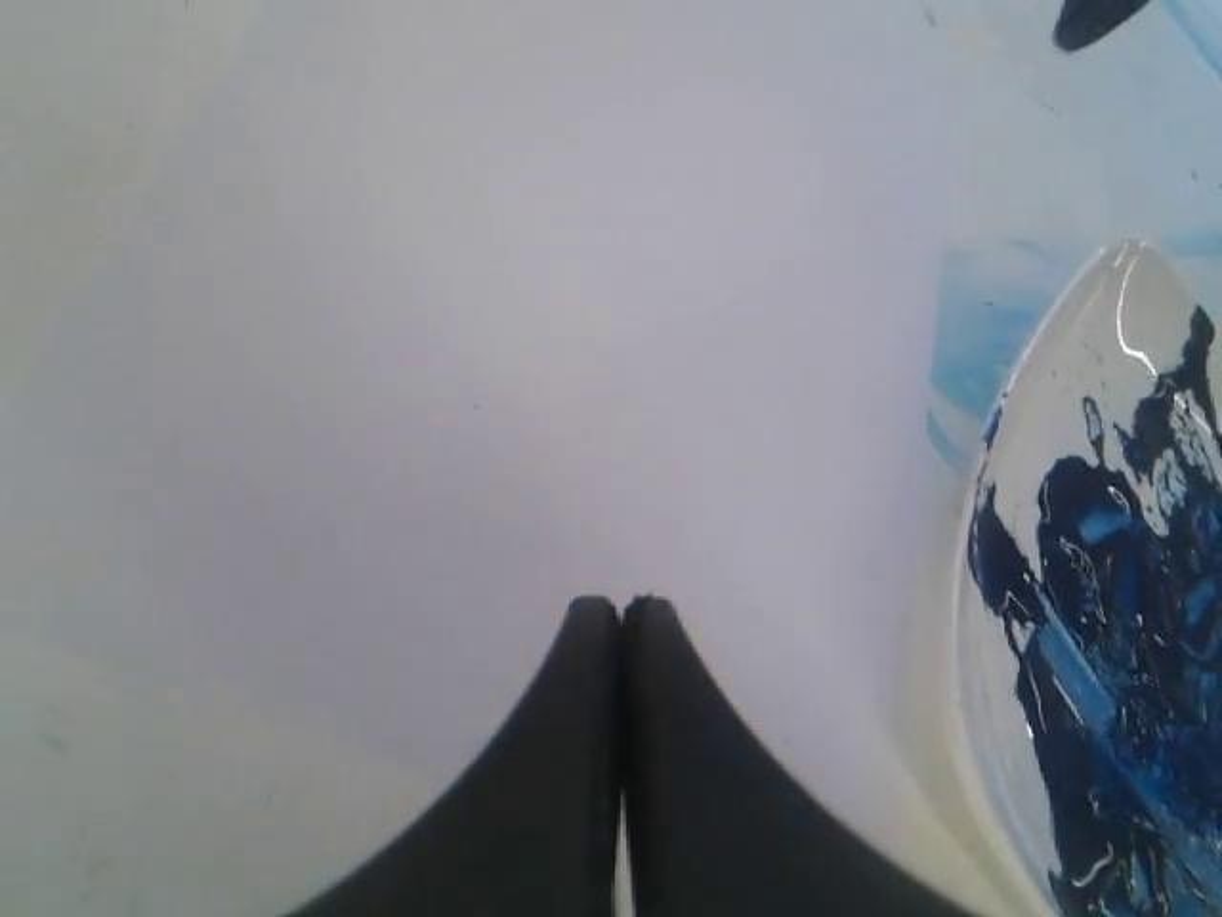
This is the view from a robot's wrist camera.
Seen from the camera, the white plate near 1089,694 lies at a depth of 28 centimeters.
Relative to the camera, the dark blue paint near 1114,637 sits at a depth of 29 centimeters.
